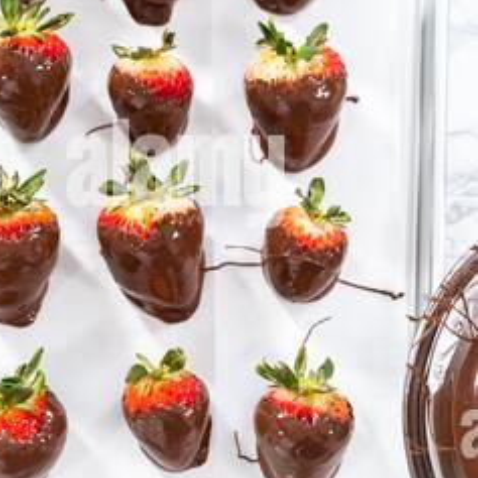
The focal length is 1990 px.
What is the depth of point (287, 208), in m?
0.847
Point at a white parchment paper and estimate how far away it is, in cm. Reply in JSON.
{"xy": [230, 301], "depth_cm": 85.0}
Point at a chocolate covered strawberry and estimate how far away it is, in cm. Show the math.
Pixel: (154, 239)
Endpoints: (134, 150), (172, 321)
Span in the image = sqrt((172 - 134)^2 + (321 - 150)^2) = 175 px
True span: about 7.3 cm
Distance = focal length * true span / span in the image = 1990 * 7.3 / 175 = 83.0 cm
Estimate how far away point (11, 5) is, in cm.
82.8
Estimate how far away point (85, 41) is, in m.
0.860
